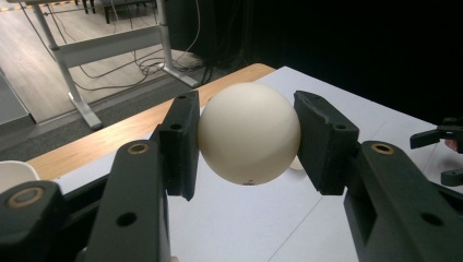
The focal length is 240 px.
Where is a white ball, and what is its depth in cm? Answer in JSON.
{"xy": [249, 128], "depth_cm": 9.7}
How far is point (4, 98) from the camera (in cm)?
143.3
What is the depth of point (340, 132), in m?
0.080
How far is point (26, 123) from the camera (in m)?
1.521
